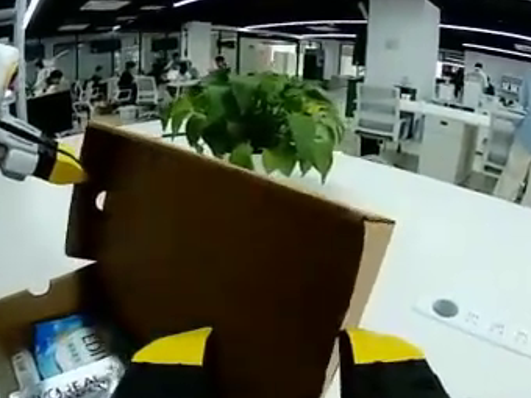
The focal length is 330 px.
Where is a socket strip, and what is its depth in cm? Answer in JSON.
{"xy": [516, 337], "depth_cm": 32.5}
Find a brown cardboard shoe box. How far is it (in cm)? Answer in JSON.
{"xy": [197, 241], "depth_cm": 21.0}
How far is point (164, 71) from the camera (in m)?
5.752
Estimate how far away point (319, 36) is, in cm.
553.4
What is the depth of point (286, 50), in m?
5.747
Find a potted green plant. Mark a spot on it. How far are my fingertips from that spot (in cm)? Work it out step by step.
Where the fingertips would meet: at (304, 321), depth ≈ 12.8 cm
Potted green plant: at (272, 122), depth ≈ 59.5 cm
Forward = object depth - fingertip depth = 59.5 - 12.8 = 46.7 cm
Right of the fingertips ≈ -1.9 cm
Down from the fingertips ≈ -17.4 cm
Straight-line distance = √(forward² + right² + down²) = √(46.7² + (-1.9)² + (-17.4)²) = 49.9 cm
